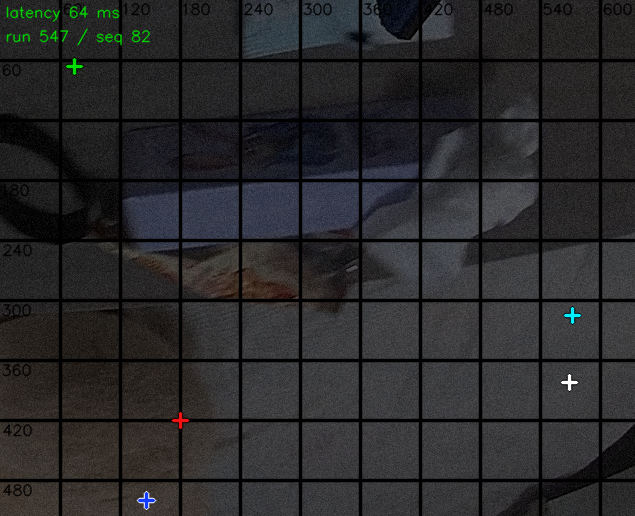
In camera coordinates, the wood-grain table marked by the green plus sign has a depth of 194 millimeters.
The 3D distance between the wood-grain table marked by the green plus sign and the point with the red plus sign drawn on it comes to 281 millimeters.
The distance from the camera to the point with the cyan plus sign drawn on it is 655 millimeters.
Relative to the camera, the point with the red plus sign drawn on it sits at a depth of 394 millimeters.
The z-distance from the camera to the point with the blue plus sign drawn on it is 368 millimeters.
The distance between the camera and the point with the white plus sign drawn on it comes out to 832 millimeters.
